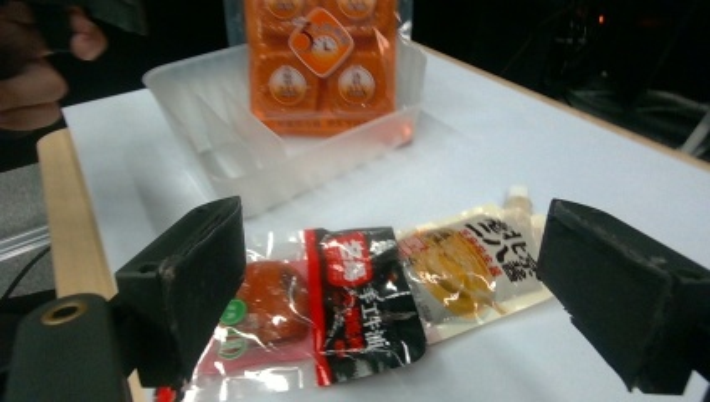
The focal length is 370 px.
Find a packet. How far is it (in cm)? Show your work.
Location: (322, 41)
Endpoints: (250, 67), (396, 67)
Apparent size = 396 - 250 = 146 px
True size ≈ 14.6 cm
Distance from the camera = focal length × true size / apparent size = 370 × 14.6 / 146 = 37.0 cm
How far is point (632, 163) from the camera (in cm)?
36.6
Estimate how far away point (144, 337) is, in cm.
6.4
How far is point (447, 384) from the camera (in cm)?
21.1
